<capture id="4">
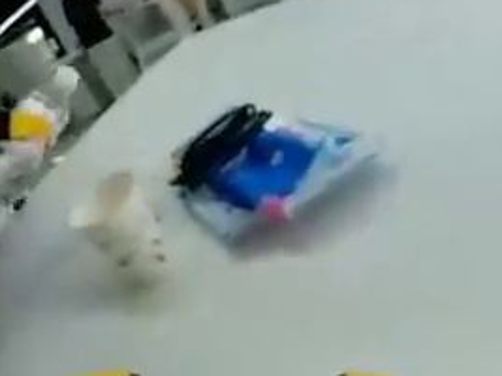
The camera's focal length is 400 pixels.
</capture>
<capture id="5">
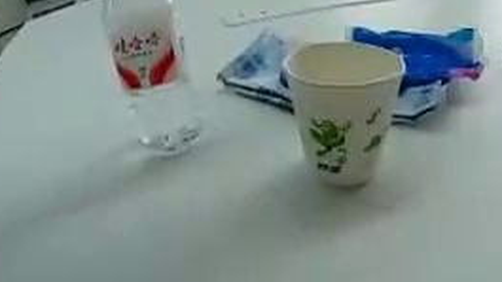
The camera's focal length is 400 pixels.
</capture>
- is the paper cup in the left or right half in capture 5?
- Right
